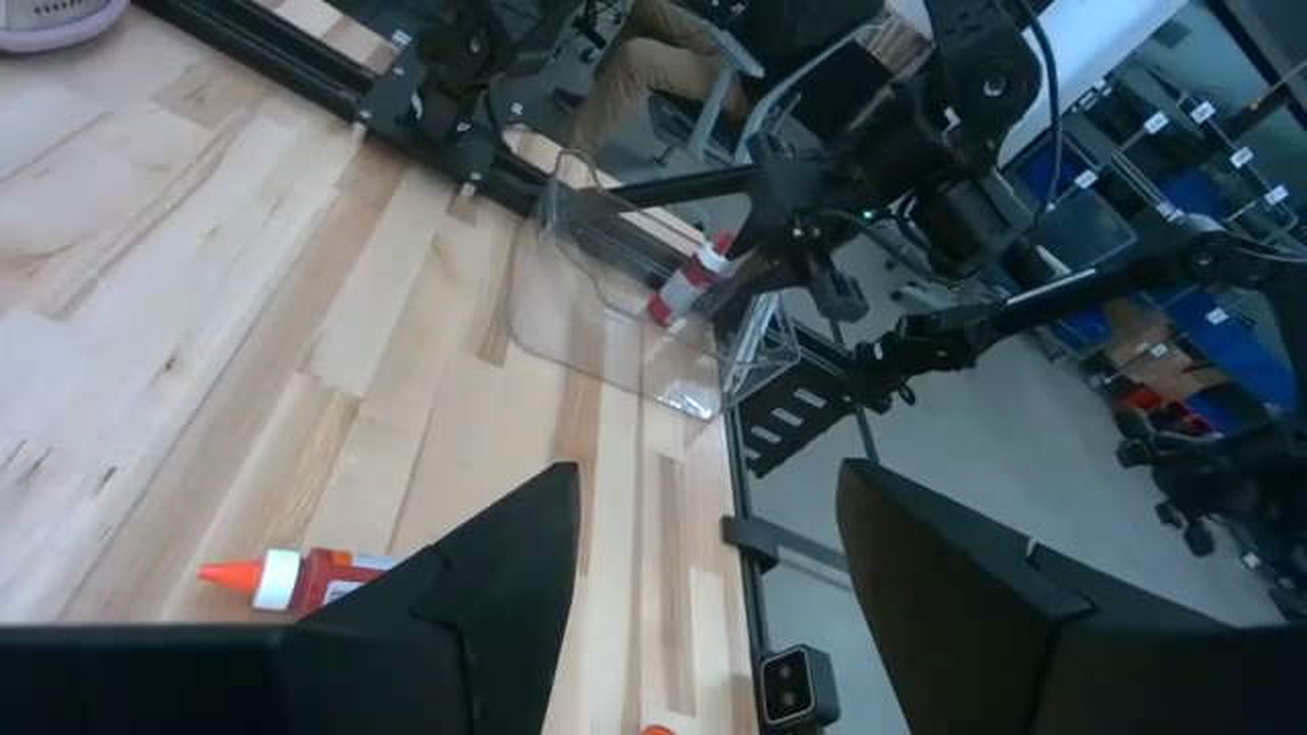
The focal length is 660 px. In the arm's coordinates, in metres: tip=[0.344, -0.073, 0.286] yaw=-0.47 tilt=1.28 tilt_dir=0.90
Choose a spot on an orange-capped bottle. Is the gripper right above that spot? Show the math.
Orange-capped bottle: at (293, 582)
Where the gripper would land: below the picture
Gap right in the picture ≈ -0.046 m
Gap up in the picture ≈ 0.106 m
Picture right, in the arm's axes = (cos(yaw), sin(yaw)) = (cos(-0.47), sin(-0.47)) = (0.892, -0.453)
Picture up, in the arm's axes = (-sin(yaw), cos(yaw)) = (0.453, 0.892)
Move = gap right × picture right + gap up × picture up = -0.046 × (0.892, -0.453) + 0.106 × (0.453, 0.892) = (0.007, 0.115) m
Goal = tip + move = (0.344, -0.073) + (0.007, 0.115) = (0.351, 0.042) m
Distance to move = √(0.007² + 0.115²) = 0.115 m
Lined up (within 0.02 m)? 0.115 ≥ 0.02, so no
